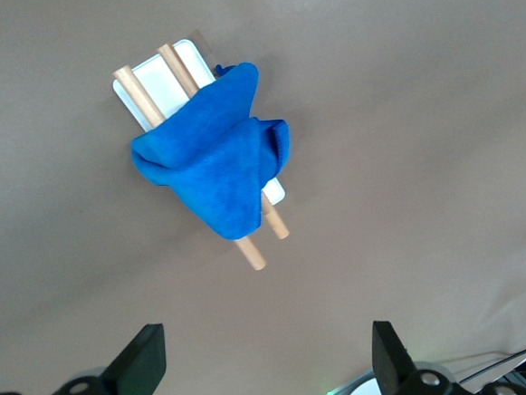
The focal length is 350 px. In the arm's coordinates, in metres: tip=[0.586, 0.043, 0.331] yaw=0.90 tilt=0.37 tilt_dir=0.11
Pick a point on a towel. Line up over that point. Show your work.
Towel: pixel (214, 153)
Spot straight below the gripper: (227, 193)
Error right in the image ≈ -0.009 m
Error up in the image ≈ 0.040 m
Image right, in the arm's axes = (cos(yaw), sin(yaw)) = (cos(0.90), sin(0.90)) = (0.622, 0.783)
Image up, in the arm's axes = (-sin(yaw), cos(yaw)) = (-0.783, 0.622)
Move = error right × image right + error up × image up = -0.009 × (0.622, 0.783) + 0.040 × (-0.783, 0.622) = (-0.037, 0.018) m
New position = tip + move = (0.586, 0.043) + (-0.037, 0.018) = (0.549, 0.061) m
Length of the move = √((-0.037)² + 0.018²) = 0.041 m
Lined up to begin with (within 0.02 m)? 0.041 ≥ 0.02, so no
